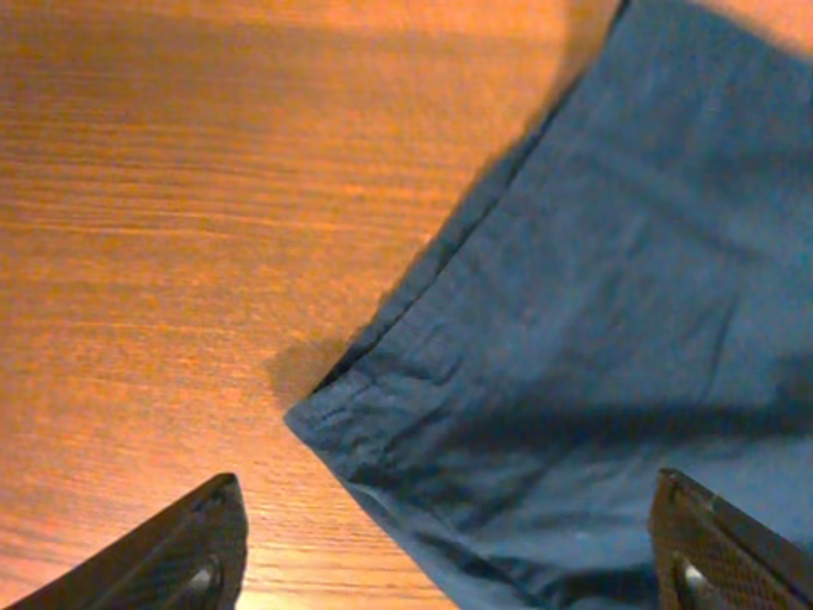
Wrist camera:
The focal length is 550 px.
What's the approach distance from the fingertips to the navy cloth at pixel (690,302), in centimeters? 15.9
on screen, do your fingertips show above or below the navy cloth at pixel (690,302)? below
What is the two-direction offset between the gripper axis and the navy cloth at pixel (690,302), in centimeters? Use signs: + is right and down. [11.1, 3.8]
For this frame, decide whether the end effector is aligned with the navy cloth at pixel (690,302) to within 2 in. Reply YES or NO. NO
